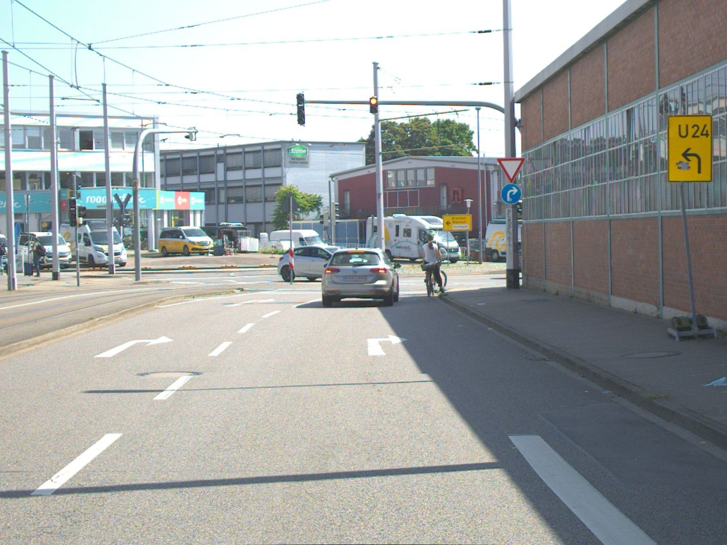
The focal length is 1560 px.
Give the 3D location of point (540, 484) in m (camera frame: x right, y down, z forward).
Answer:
(1.13, 1.35, 9.97)

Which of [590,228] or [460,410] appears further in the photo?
[590,228]

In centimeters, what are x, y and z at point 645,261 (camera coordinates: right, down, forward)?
(518, -20, 2861)

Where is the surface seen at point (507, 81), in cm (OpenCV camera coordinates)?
(410, -541, 4431)

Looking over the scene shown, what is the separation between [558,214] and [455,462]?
30.2 meters

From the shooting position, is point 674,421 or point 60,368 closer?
point 674,421

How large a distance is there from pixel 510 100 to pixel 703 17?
20.8 metres

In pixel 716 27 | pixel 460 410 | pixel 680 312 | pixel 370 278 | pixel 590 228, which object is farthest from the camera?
pixel 370 278

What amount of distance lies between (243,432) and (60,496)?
3.46 m

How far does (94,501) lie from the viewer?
933 centimetres

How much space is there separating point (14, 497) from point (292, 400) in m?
6.25

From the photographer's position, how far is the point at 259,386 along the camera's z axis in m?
17.2

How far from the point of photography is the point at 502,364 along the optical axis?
19.9 metres

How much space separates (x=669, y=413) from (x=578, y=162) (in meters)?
23.4

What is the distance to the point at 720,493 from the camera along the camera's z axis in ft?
31.2

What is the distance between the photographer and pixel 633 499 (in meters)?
9.45

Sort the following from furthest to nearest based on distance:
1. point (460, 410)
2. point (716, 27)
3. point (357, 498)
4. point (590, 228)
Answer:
point (590, 228), point (716, 27), point (460, 410), point (357, 498)

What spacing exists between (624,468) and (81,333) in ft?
59.3

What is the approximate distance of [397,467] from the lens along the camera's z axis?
425 inches

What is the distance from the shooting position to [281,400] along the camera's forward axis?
613 inches

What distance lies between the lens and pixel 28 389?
16.9 m

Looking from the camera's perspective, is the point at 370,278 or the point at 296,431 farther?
the point at 370,278

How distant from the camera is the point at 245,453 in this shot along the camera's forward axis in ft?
37.9
